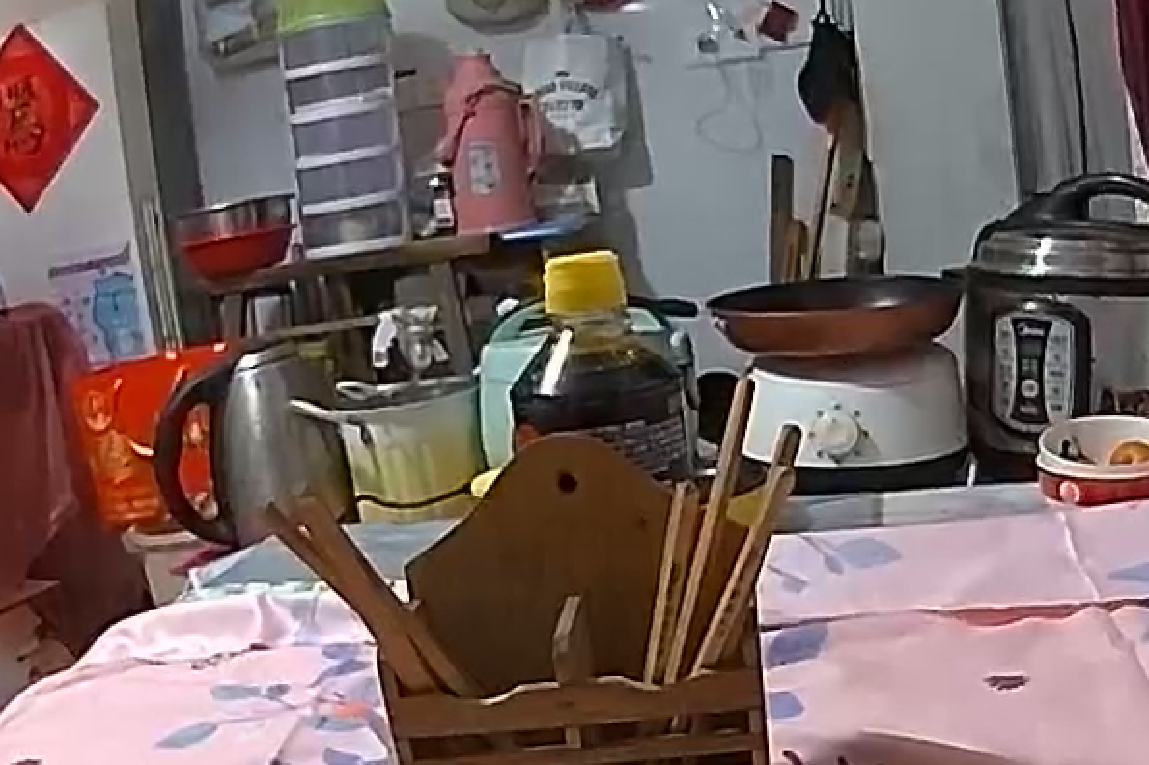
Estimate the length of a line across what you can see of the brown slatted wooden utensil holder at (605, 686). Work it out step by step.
True span ≈ 14.2 cm
Endpoints: (388, 705), (759, 674)
Span in pixels = sqrt((759 - 388)^2 + (705 - 674)^2) = 372 px
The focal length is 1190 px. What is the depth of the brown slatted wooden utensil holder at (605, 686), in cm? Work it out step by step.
Distance = focal length * true span / span in pixels = 1190 * 14.2 / 372 = 45.4 cm
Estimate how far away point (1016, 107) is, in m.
2.311
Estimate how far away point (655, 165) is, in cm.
261.9
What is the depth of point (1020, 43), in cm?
226.7
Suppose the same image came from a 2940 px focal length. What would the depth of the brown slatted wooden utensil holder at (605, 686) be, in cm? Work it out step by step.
Distance = focal length * true span / span in pixels = 2940 * 14.2 / 372 = 112.2 cm
